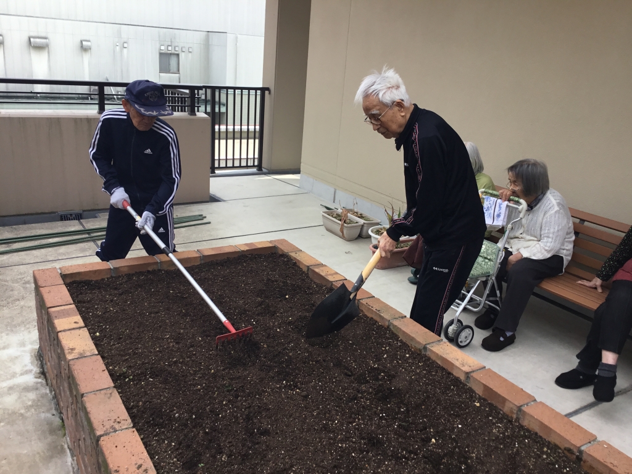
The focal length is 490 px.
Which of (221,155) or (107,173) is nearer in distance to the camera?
(107,173)

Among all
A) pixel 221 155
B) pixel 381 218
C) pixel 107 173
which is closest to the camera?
pixel 107 173

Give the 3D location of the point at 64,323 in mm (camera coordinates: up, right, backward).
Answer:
(-417, -1210, -2355)

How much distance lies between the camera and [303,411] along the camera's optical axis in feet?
6.61

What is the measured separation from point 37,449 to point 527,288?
308 cm

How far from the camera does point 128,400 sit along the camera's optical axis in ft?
6.47

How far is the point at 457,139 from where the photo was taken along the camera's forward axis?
2385mm

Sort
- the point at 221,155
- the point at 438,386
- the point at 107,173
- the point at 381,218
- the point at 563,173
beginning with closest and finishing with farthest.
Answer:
the point at 438,386 < the point at 107,173 < the point at 563,173 < the point at 381,218 < the point at 221,155

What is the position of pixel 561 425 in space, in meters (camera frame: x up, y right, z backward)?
(-0.73, 0.95, -1.88)

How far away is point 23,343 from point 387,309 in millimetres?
2354

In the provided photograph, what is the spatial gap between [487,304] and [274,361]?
2139 millimetres

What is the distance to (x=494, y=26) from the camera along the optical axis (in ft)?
14.7

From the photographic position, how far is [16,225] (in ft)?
17.3

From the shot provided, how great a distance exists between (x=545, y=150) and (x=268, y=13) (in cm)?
544

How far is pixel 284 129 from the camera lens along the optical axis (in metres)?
8.30

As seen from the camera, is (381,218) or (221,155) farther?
(221,155)

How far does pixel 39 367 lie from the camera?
2.96 m

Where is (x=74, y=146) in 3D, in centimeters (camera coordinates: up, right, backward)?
(101, -271, -548)

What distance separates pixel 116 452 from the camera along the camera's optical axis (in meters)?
1.62

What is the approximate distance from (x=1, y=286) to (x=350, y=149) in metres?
4.25

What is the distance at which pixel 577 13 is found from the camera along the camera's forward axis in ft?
12.5

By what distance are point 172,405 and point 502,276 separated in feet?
8.67

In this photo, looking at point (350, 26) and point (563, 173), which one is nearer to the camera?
point (563, 173)
